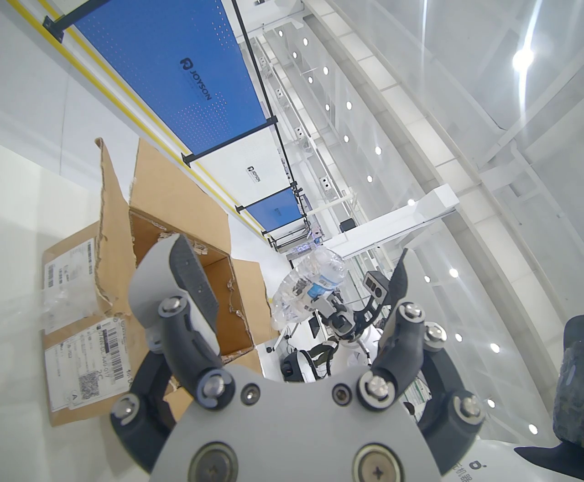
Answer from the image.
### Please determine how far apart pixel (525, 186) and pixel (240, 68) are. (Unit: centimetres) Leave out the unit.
603.5

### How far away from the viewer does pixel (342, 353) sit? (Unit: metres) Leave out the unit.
0.463

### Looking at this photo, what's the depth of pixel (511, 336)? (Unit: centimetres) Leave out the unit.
533.2

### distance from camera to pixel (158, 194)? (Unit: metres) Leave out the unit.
0.341

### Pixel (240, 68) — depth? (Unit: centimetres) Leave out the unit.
180.0

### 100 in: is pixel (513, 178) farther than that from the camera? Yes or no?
yes

